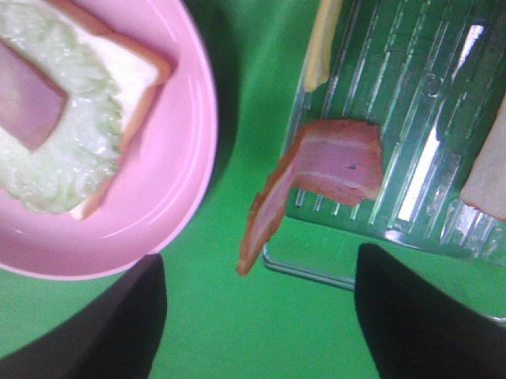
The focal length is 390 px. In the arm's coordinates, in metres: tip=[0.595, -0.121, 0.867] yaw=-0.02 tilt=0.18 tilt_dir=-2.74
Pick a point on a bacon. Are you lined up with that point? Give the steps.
Bacon: at (316, 174)
Where the gripper would land: (266, 216)
Gap right in the image ~ 0.020 m
Gap up in the image ~ -0.016 m (as if seen from straight overhead; perspective puts the point's pixel above the landing spot)
Image right, in the arm's axes = (cos(yaw), sin(yaw)) = (cos(-0.02), sin(-0.02)) = (1.000, -0.020)
Image up, in the arm's axes = (-sin(yaw), cos(yaw)) = (0.020, 1.000)
Move = gap right * image right + gap up * image up = 0.020 * (1.000, -0.020) + (-0.016) * (0.020, 1.000) = (0.020, -0.016) m
Goal = tip + move = (0.595, -0.121) + (0.020, -0.016) = (0.615, -0.137) m
Length of the move = sqrt(0.020**2 + (-0.016)**2) = 0.026 m
Lined up (within 0.02 m)? 0.026 >= 0.02, so no
